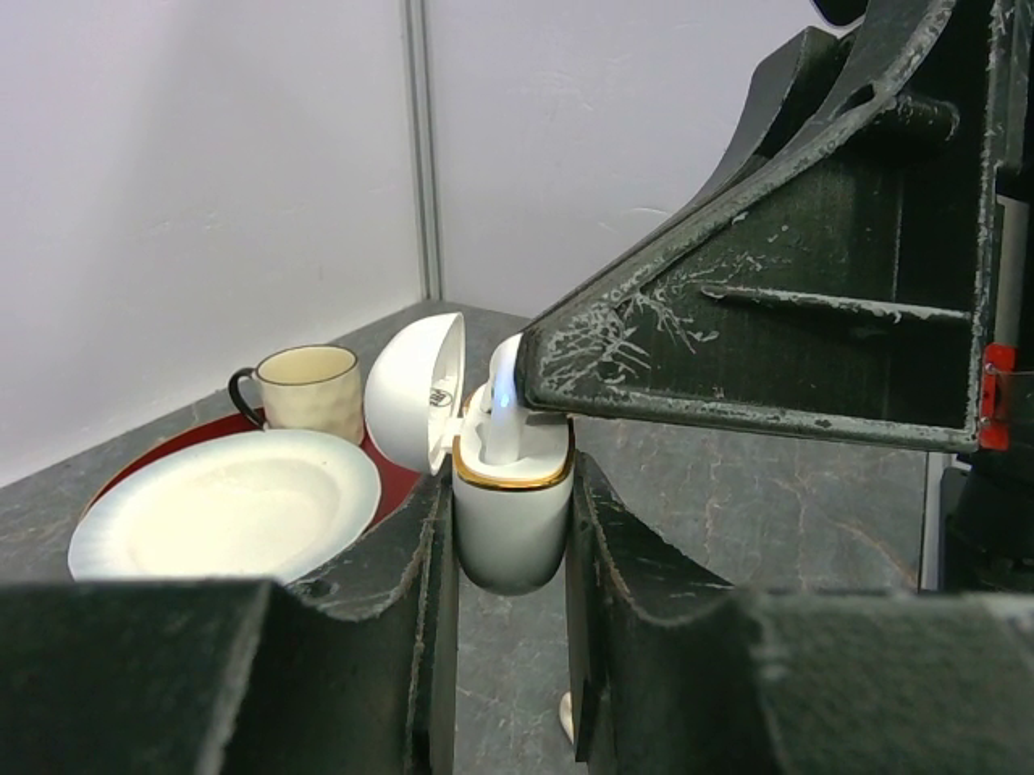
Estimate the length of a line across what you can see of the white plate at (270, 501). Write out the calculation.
Real size ≈ 20.6 cm
Opposite edges: (95, 503), (376, 507)
Size in pixels = √((376 − 95)² + (507 − 503)²) = 281 px
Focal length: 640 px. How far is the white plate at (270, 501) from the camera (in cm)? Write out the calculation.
Distance from the camera = focal length × real size ÷ size in pixels = 640 × 20.6 ÷ 281 = 46.9 cm
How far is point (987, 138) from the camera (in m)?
0.113
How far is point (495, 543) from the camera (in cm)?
11.0
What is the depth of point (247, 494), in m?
0.505
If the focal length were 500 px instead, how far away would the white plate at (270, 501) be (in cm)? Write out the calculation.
Distance from the camera = focal length × real size ÷ size in pixels = 500 × 20.6 ÷ 281 = 36.7 cm
